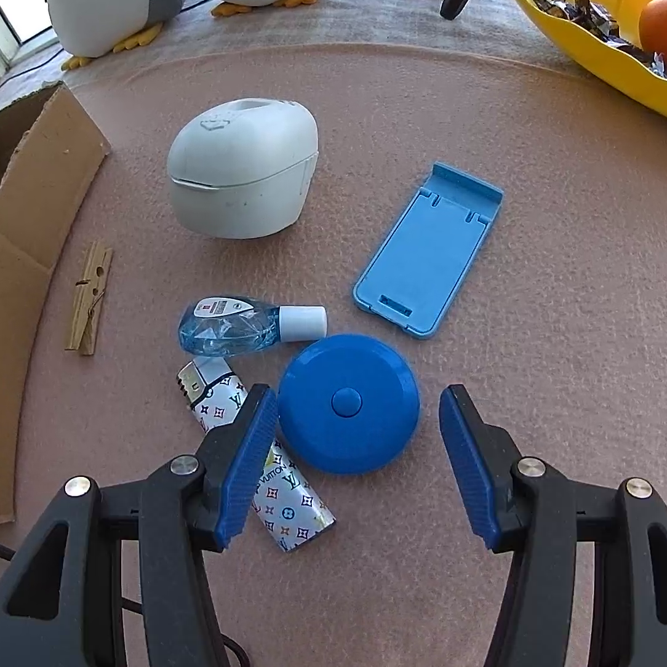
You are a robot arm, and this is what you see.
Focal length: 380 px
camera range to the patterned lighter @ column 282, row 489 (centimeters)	11.8
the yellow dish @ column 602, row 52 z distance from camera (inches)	6.0
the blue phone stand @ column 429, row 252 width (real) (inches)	1.4
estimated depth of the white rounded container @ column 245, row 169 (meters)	0.121
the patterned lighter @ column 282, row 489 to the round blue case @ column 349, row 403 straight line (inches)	1.5
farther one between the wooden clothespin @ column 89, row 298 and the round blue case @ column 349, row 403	wooden clothespin
